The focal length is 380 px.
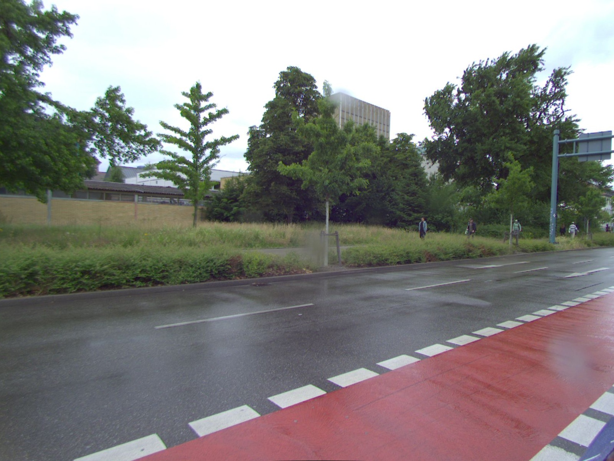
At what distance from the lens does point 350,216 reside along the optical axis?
1466 inches

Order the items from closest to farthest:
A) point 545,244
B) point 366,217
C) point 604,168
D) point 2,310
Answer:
point 2,310
point 545,244
point 366,217
point 604,168

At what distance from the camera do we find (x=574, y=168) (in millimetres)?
43615

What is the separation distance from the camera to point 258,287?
33.0ft

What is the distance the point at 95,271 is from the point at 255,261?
3.73 m

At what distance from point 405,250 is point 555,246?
1441cm

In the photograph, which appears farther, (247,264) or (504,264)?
(504,264)

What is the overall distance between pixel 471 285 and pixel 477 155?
1183 inches

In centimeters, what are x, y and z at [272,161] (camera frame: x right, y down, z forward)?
(-214, -414, 2389)

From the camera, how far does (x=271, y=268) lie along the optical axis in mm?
11132

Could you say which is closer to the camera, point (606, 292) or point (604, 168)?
point (606, 292)

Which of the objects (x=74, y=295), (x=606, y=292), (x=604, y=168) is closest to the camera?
(x=74, y=295)

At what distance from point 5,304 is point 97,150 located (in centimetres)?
1150

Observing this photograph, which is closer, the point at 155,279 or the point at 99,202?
the point at 155,279

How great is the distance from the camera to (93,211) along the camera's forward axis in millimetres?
26662

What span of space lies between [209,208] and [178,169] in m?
12.3

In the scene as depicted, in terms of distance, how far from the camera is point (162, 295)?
880 centimetres

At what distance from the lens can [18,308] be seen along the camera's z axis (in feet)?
23.2

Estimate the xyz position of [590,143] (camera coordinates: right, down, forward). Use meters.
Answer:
(18.44, -5.41, 24.02)

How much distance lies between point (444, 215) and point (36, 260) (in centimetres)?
3003

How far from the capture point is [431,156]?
126ft

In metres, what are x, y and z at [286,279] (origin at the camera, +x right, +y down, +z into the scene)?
(-0.56, 1.33, 10.69)

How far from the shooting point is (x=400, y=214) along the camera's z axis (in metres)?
33.0
